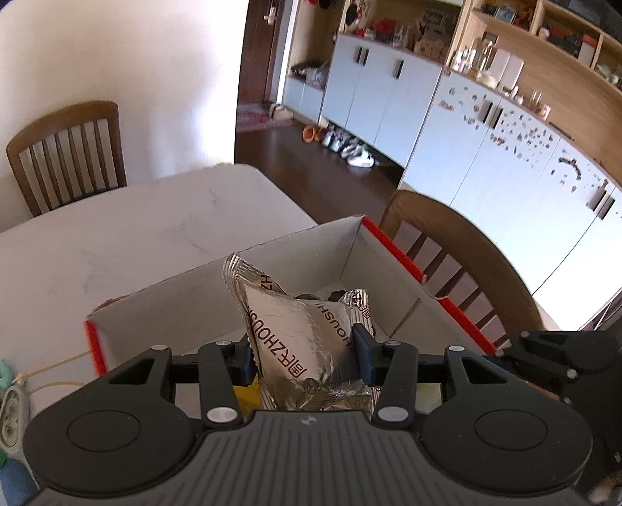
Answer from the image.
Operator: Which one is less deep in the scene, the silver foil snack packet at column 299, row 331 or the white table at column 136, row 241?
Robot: the silver foil snack packet
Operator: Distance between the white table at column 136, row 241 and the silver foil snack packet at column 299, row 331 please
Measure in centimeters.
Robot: around 32.8 cm
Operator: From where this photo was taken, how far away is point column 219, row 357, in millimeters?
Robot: around 89 mm
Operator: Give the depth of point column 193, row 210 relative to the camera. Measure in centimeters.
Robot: around 41.0 cm
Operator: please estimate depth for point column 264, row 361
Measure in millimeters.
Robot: around 115 mm
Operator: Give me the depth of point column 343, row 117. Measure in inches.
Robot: around 84.1 in
